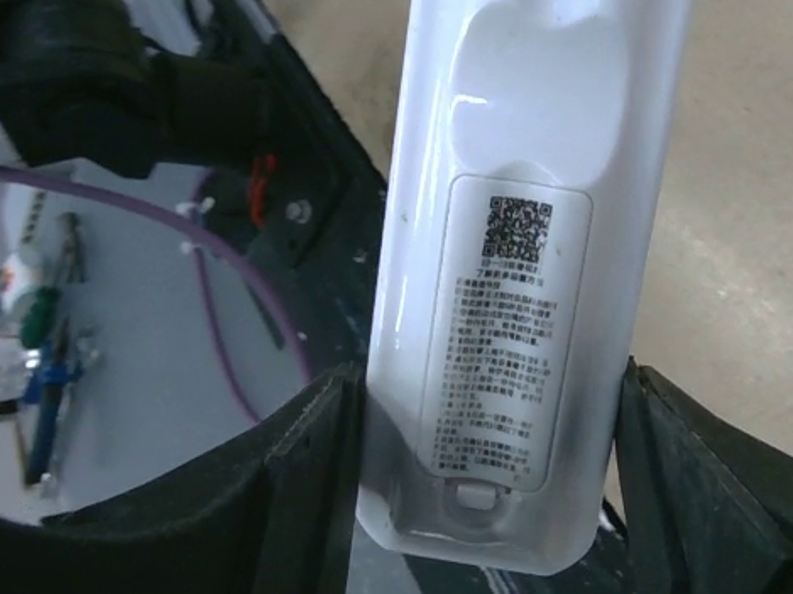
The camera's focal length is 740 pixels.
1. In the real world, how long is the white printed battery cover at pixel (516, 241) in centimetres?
5.1 centimetres
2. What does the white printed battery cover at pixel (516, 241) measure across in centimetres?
2.3 centimetres
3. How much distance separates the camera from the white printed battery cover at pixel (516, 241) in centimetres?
12.3 centimetres
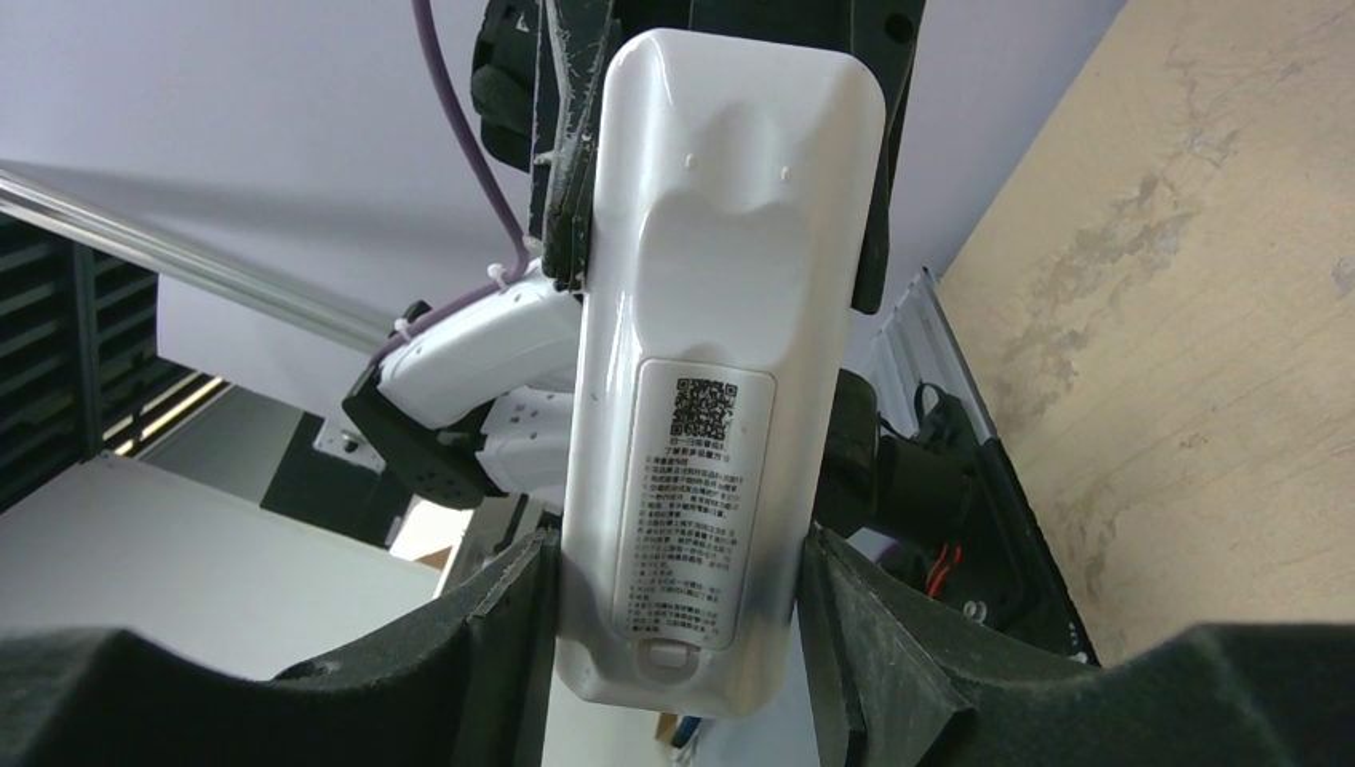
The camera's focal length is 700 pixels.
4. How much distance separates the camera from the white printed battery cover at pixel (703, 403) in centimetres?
11.9 centimetres
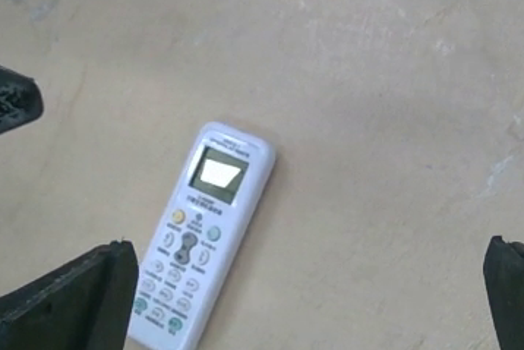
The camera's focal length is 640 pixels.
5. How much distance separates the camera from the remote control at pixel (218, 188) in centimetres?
36.0 centimetres
